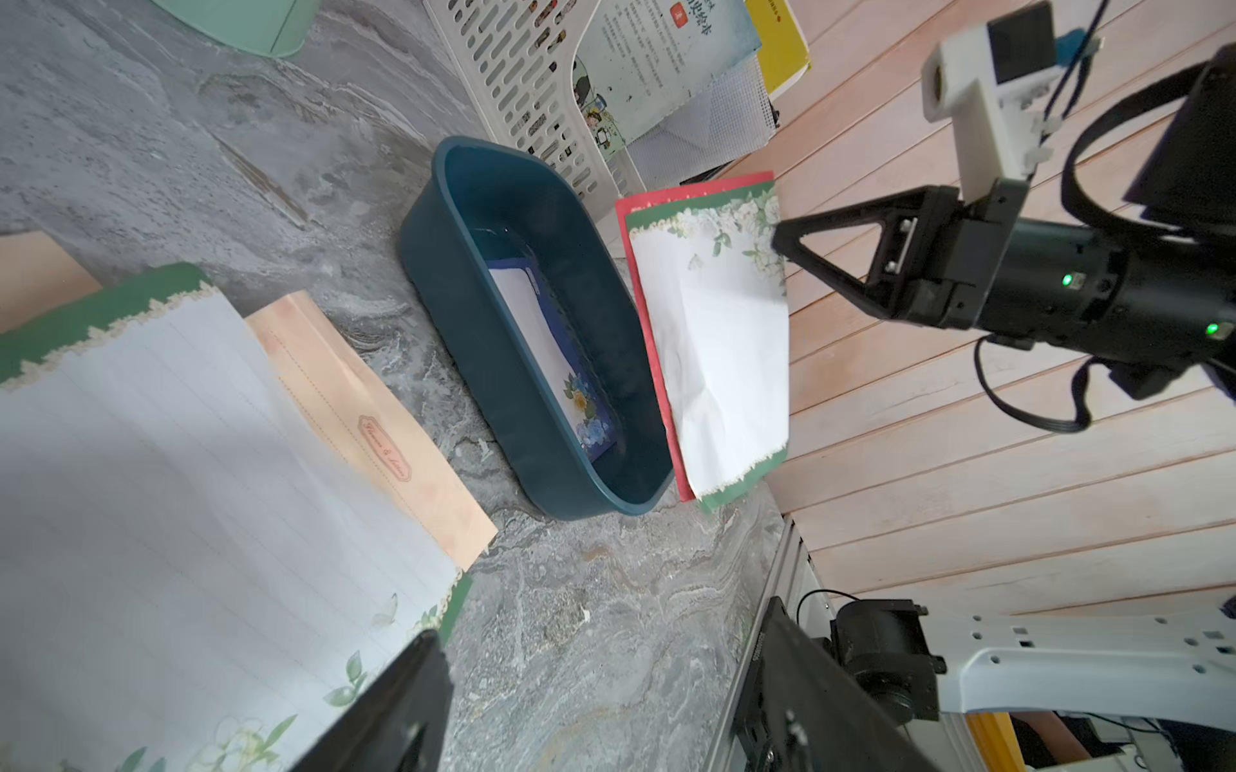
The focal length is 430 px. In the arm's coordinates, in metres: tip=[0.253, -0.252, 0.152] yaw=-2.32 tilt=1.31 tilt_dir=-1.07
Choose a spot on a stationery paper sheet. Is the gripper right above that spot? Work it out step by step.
Stationery paper sheet: at (221, 583)
Where the gripper would land: (334, 699)
Offset right in the picture ~ -0.054 m
Offset up in the picture ~ 0.024 m
Picture right, in the arm's axes = (cos(yaw), sin(yaw)) = (cos(-2.32), sin(-2.32)) = (-0.681, -0.732)
Picture up, in the arm's axes = (-sin(yaw), cos(yaw)) = (0.732, -0.681)
Move = offset right * picture right + offset up * picture up = -0.054 * (-0.681, -0.732) + 0.024 * (0.732, -0.681) = (0.054, 0.023) m
New position = tip + move = (0.253, -0.252) + (0.054, 0.023) = (0.307, -0.229) m
Distance to move = sqrt(0.054**2 + 0.023**2) = 0.059 m
Lined up (within 0.02 m)? 0.059 >= 0.02, so no
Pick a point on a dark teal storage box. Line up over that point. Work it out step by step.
Dark teal storage box: at (491, 188)
Where the gripper would land: (334, 699)
Offset right in the picture ~ -0.021 m (measured parallel to the ground, though from here the point appears right of the landing spot)
Offset up in the picture ~ 0.284 m
Picture right, in the arm's axes = (cos(yaw), sin(yaw)) = (cos(-2.32), sin(-2.32)) = (-0.681, -0.732)
Picture up, in the arm's axes = (-sin(yaw), cos(yaw)) = (0.732, -0.681)
Move = offset right * picture right + offset up * picture up = -0.021 * (-0.681, -0.732) + 0.284 * (0.732, -0.681) = (0.222, -0.178) m
New position = tip + move = (0.253, -0.252) + (0.222, -0.178) = (0.475, -0.430) m
Distance to move = sqrt(0.222**2 + (-0.178)**2) = 0.285 m
Already lined up (within 0.02 m)? 0.285 >= 0.02, so no
